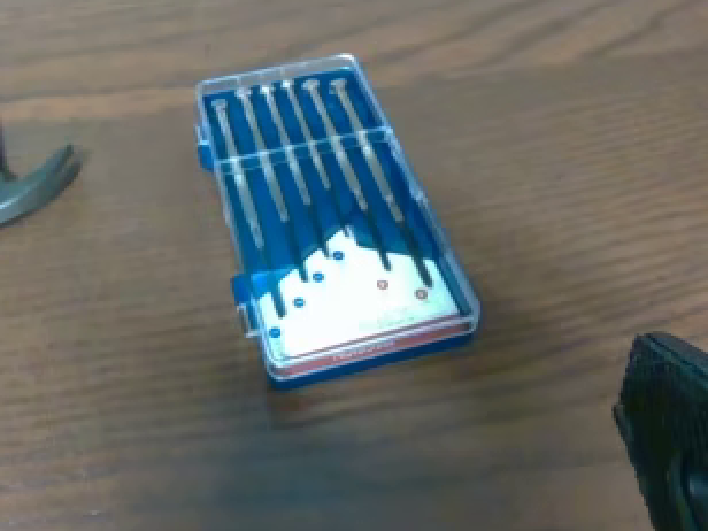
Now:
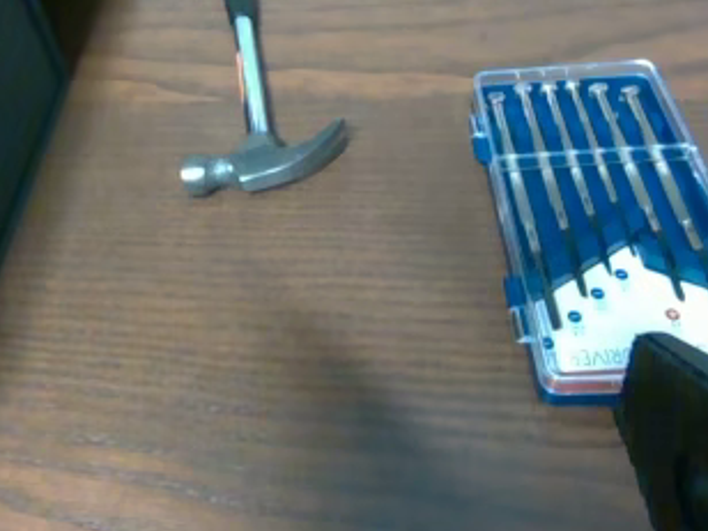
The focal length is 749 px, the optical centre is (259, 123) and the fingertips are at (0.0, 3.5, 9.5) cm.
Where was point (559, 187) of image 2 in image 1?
[279, 182]
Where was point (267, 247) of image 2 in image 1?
[1, 286]
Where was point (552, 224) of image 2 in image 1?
[274, 218]
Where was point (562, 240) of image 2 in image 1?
[282, 232]
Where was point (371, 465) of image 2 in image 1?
[115, 488]
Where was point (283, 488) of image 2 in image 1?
out of view
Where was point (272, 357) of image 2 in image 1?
[10, 399]
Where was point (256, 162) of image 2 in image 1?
out of view
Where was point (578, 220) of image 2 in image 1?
[296, 211]
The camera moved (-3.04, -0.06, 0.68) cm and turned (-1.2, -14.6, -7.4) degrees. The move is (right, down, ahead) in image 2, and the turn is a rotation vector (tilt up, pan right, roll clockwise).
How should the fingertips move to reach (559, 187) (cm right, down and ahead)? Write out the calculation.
Match in image 1: (279, 182)
Lens distortion: small
With the camera's turn undone = (279, 182) rotated by (1.2, 14.6, 7.4) degrees = (468, 183)
Disparity in x = 468 - 559 = -91 px
Pixels from centre = 468 - 259 = 209 px
Depth = (focal length * move right - pixels from centre * move ahead) / disparity = (749 * (-3.04) - 209 * 0.68) / (-91) = (-2276.96 - 142.12) / (-91) = -2419.08 / (-91) = 26.6 cm
Right of the camera = (x - centre x) * depth / focal length = (559 - 259) * 26.6 / 749 = 10.7 cm
Down from the camera = (y - centre y) * depth / focal length = (187 - 123) * 26.6 / 749 = 2.3 cm
Offset = (right, down, depth) - fingertips = (10.7, 2.3, 26.6) - (0.0, 3.5, 9.5) = (10.7, -1.2, 17.1) cm
If I closed now, would that point be between the fingertips? no
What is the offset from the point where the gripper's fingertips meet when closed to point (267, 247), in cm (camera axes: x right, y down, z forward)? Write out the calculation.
Match in image 1: (1, 286)
Lens distortion: small
With the camera's turn undone = (1, 286) rotated by (1.2, 14.6, 7.4) degrees = (185, 241)
Disparity in x = 185 - 267 = -82 px
Pixels from centre = 185 - 259 = -74 px
Depth = (focal length * move right - pixels from centre * move ahead) / disparity = (749 * (-3.04) - (-74) * 0.68) / (-82) = (-2276.96 - (-50.32)) / (-82) = -2226.64 / (-82) = 27.2 cm
Right of the camera = (x - centre x) * depth / focal length = (267 - 259) * 27.2 / 749 = 0.3 cm
Down from the camera = (y - centre y) * depth / focal length = (247 - 123) * 27.2 / 749 = 4.5 cm
Offset = (right, down, depth) - fingertips = (0.3, 4.5, 27.2) - (0.0, 3.5, 9.5) = (0.3, 1.0, 17.7) cm
If I closed now, would that point be between the fingertips? no
